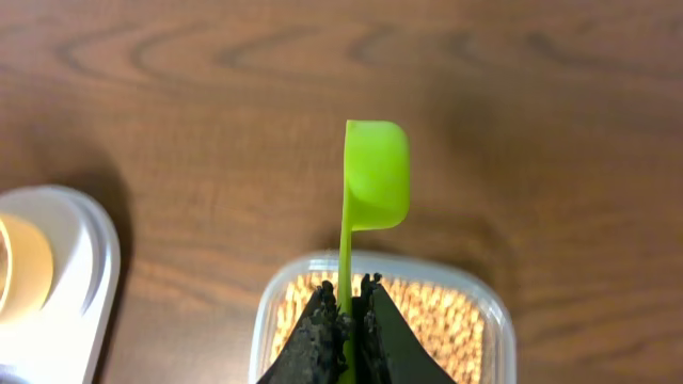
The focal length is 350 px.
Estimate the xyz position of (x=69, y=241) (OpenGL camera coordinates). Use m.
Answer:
(-0.226, -0.043, -0.288)

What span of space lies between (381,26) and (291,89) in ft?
0.361

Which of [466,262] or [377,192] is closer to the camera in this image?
[377,192]

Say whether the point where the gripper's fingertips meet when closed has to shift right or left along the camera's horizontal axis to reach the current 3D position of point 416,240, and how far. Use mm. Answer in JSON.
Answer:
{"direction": "right", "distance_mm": 67}

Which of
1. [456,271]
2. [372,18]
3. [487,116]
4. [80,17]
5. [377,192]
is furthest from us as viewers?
[80,17]

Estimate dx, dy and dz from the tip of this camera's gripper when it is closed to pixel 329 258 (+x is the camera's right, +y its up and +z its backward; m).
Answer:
(-0.006, -0.010, -0.133)

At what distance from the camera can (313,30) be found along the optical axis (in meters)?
0.354

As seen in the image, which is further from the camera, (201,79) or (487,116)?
(201,79)

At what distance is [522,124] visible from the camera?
30.6cm

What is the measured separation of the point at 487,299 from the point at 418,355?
0.174m

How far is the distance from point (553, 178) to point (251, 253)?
26.9 centimetres

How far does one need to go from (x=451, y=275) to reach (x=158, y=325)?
0.831ft

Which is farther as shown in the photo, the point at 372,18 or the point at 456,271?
the point at 372,18

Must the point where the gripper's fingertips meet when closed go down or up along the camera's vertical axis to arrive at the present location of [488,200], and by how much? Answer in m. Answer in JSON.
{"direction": "up", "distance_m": 0.026}

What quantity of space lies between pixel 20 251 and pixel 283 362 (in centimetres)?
29.3

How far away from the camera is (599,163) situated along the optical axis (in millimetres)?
291

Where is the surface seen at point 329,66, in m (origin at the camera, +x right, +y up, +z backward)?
(-0.009, 0.122, -0.341)

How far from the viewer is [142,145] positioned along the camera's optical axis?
1.134ft

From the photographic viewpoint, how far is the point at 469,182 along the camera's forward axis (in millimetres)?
300

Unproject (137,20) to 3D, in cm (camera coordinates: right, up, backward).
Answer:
(-22.5, 18.9, -38.3)

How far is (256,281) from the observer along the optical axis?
0.301 m

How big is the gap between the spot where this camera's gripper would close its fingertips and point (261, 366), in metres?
0.156

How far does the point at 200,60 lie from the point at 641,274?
0.442 metres

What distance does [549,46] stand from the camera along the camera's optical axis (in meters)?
0.321

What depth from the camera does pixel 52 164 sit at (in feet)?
1.158

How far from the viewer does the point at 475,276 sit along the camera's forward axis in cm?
28.1

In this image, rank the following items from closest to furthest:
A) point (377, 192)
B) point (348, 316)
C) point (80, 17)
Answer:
point (348, 316), point (377, 192), point (80, 17)
